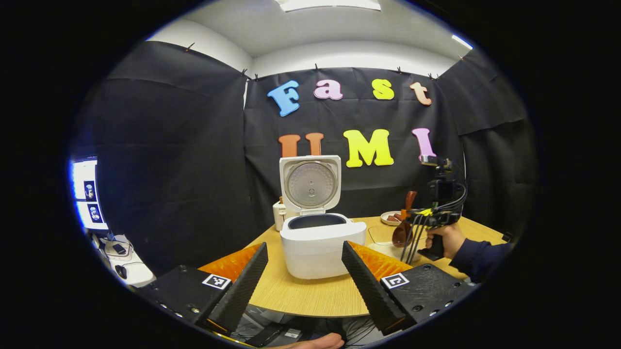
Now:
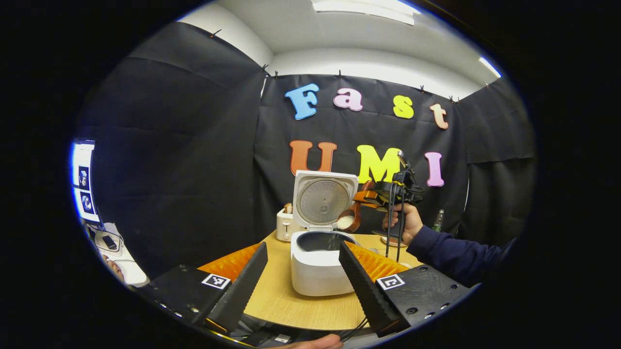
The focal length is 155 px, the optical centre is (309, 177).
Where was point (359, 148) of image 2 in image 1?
[345, 134]
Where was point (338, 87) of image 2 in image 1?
[317, 80]
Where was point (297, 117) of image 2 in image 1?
[281, 114]
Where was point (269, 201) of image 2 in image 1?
[267, 197]
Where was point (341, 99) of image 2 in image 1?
[321, 90]
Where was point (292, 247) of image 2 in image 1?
[282, 229]
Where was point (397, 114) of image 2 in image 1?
[378, 96]
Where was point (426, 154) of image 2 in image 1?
[413, 131]
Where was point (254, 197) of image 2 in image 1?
[253, 194]
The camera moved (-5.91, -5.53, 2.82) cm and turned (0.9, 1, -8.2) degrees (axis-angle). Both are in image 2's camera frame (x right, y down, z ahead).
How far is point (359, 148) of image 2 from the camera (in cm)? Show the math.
In image 1: (345, 134)
Lens distortion: too large to triangulate
Depth by eye ≈ 95.0 cm
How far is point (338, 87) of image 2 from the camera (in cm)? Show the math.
In image 1: (317, 80)
Lens distortion: too large to triangulate
Depth by eye ≈ 97.0 cm
